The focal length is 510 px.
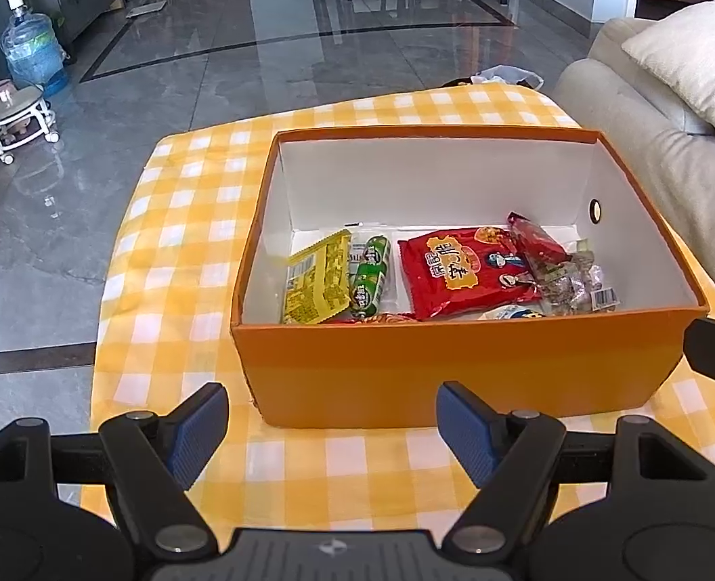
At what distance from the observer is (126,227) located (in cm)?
52.5

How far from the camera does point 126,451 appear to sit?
81 mm

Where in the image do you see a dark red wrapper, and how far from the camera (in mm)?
(533, 235), 399 mm

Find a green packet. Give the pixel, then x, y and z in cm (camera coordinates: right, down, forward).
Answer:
(370, 276), at (1.0, -1.1, 39.3)

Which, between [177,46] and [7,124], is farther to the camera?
[177,46]

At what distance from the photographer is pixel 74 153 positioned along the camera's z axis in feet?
4.88

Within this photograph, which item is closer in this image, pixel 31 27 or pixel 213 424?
pixel 213 424

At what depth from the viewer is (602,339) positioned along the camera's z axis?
27.6 cm

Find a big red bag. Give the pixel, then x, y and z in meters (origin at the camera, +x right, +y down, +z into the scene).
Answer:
(458,269), at (0.084, -0.017, 0.415)

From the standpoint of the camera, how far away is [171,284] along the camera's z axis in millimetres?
456

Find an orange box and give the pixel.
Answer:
(465, 374)

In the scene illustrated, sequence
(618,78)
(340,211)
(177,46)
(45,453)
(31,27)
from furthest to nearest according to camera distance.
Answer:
(177,46) > (31,27) > (618,78) > (340,211) > (45,453)

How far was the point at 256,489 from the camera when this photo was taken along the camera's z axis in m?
0.32

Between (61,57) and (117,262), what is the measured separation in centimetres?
208.7

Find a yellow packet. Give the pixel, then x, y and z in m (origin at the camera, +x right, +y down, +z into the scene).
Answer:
(317, 280), at (-0.031, -0.008, 0.403)

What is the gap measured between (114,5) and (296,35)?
71.53 inches

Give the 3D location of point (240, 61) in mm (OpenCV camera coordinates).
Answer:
(-483, -954, 1915)

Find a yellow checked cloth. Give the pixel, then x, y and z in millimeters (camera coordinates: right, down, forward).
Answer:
(194, 198), at (-184, -104, 547)

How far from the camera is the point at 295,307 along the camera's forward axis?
40.3 cm

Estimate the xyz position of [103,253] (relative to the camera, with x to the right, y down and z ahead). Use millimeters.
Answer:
(-615, -86, 1114)

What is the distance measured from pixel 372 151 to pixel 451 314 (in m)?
0.15

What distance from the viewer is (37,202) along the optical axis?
1290mm

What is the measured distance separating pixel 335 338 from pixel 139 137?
151.6 cm
